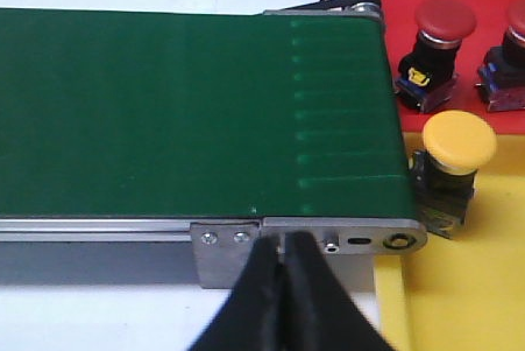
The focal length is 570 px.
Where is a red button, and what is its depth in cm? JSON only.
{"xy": [444, 19], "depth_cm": 35.5}
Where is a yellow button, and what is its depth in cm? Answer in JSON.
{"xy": [460, 139], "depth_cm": 29.6}
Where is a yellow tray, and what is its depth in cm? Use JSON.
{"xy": [522, 329], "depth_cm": 31.1}
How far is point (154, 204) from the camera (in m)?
0.275
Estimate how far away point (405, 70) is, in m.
0.388
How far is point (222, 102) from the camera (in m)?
0.318
